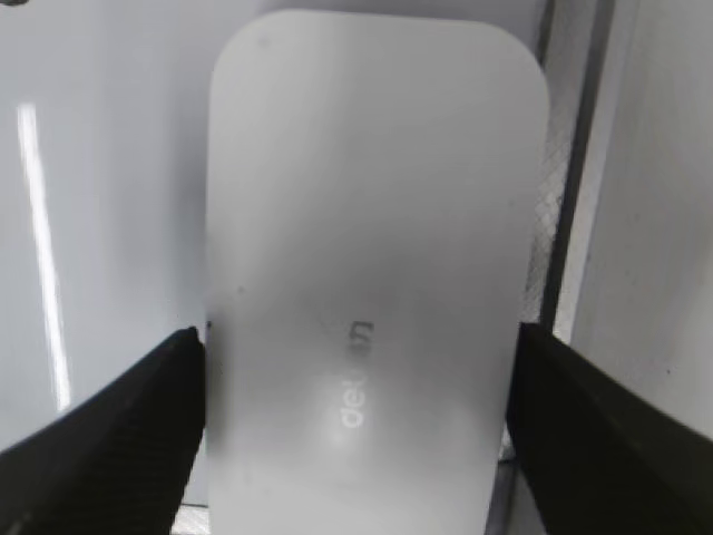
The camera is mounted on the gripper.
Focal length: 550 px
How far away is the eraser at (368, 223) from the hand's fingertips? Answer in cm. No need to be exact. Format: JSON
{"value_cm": 3}
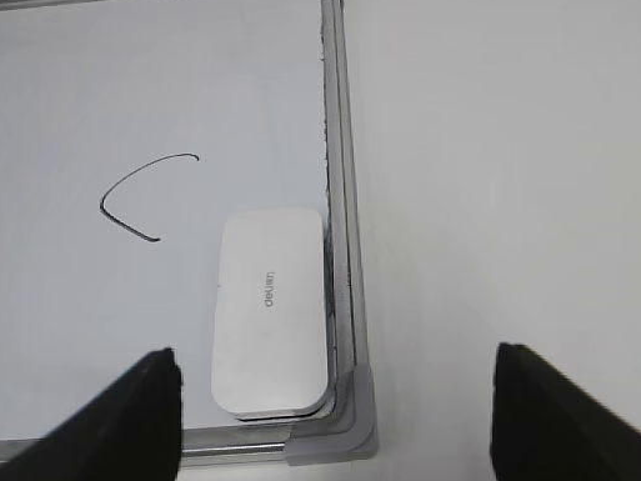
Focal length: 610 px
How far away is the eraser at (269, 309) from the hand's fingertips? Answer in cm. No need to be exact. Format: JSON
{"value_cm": 22}
